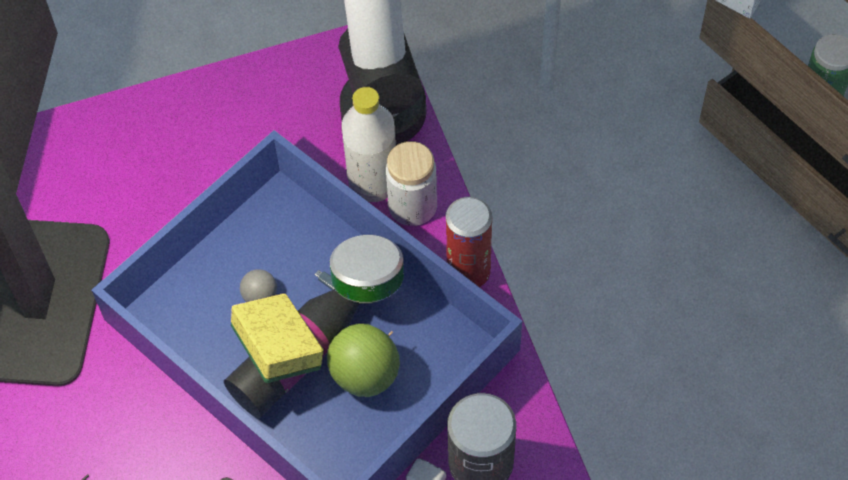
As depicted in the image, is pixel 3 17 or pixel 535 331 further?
pixel 535 331

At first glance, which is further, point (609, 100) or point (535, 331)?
point (609, 100)

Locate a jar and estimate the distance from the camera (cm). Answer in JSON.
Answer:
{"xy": [411, 183], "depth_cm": 185.6}

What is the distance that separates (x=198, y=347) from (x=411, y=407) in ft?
0.870

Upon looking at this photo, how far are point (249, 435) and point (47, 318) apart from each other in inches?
12.18

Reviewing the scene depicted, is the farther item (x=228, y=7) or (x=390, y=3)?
(x=228, y=7)

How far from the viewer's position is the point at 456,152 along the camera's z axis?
3.109m

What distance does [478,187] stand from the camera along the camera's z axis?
3.066 metres

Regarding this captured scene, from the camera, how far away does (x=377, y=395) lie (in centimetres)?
182.1

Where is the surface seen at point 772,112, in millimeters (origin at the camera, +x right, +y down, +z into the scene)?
(693, -254, 3119)

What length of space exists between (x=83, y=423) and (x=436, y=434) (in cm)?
40.9

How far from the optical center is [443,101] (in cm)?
317.3

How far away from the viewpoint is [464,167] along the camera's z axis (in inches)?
121.67

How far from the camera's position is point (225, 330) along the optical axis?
1.869 meters

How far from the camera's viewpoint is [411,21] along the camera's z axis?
3279 mm

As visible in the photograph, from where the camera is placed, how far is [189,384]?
1.791 meters

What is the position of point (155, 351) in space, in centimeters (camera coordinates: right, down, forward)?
(-30.8, 12.8, 179.9)

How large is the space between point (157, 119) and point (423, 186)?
0.393m
